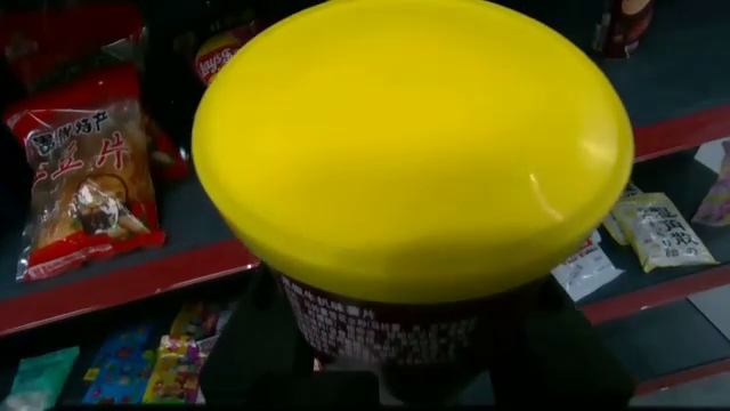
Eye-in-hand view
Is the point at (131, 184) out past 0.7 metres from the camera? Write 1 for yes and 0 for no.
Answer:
0
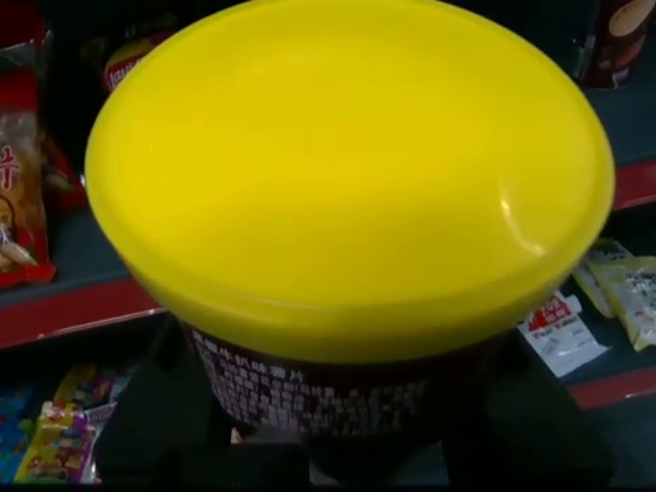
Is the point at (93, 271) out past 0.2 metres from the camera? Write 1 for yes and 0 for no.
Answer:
1
